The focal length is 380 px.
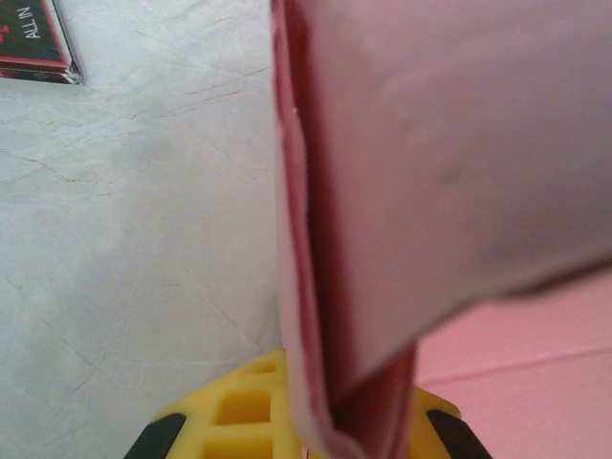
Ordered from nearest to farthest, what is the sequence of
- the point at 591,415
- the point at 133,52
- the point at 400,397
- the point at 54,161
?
the point at 400,397 < the point at 591,415 < the point at 54,161 < the point at 133,52

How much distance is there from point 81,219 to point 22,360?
0.165 ft

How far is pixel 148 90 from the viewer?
0.162 metres

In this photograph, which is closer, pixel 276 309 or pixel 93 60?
pixel 276 309

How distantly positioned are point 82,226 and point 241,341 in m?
0.073

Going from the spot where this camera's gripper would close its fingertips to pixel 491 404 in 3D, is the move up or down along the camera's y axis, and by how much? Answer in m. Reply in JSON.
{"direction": "down", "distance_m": 0.021}

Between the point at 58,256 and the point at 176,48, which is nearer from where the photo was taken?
the point at 58,256

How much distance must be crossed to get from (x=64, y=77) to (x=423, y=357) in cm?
18.1

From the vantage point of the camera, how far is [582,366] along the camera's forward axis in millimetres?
127

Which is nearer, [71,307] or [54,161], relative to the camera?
[71,307]

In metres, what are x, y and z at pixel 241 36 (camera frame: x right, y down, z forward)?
(-0.028, -0.091, 0.176)

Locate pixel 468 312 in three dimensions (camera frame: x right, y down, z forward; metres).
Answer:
(0.059, 0.029, 0.131)

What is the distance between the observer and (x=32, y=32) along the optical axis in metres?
0.161

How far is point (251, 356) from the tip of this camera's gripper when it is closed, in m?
0.036

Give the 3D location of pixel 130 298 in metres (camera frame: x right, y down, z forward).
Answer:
(-0.059, 0.023, 0.129)

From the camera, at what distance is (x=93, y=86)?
161 mm

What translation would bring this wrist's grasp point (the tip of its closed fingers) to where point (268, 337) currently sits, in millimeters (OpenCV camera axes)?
(-12, 0, 33)

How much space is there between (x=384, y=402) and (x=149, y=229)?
10.5cm

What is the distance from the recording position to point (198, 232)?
0.139m

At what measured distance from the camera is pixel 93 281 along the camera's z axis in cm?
13.0

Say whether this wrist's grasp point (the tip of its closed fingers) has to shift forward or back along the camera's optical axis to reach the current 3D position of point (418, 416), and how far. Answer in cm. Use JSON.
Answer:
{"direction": "back", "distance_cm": 3.2}

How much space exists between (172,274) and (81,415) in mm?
50

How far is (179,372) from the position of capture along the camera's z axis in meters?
0.121

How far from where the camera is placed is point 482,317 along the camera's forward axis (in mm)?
131

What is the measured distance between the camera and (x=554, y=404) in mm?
122

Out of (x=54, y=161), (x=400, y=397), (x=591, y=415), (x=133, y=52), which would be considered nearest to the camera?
(x=400, y=397)

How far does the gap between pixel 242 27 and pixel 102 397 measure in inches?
6.52
